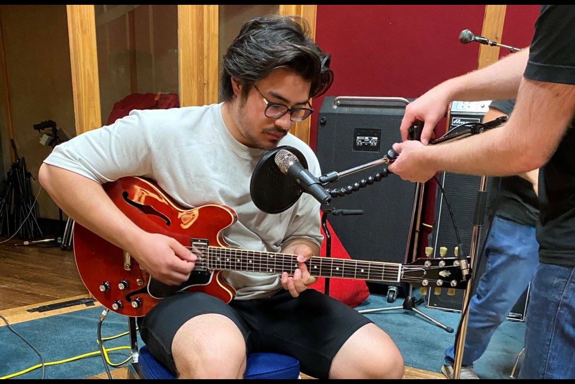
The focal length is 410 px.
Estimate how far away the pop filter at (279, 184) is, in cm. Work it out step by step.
Opposite edges: (279, 146), (279, 213)
Real size across the view ≈ 19.9 cm
Size in pixels = 213 - 146 = 67 px
Depth = focal length × real size / size in pixels = 410 × 19.9 / 67 = 121.8 cm
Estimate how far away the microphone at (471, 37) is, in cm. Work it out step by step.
Opposite edges: (458, 39), (489, 39)
Real size across the view ≈ 11.0 cm
Size in pixels = 489 - 458 = 31 px
Depth = focal length × real size / size in pixels = 410 × 11.0 / 31 = 145.5 cm
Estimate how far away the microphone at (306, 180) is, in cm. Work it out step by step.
Opposite edges: (275, 154), (331, 198)
Real size across the view ≈ 18.0 cm
Size in pixels = √((331 - 275)² + (198 - 154)²) = 71 px
Depth = focal length × real size / size in pixels = 410 × 18.0 / 71 = 103.9 cm
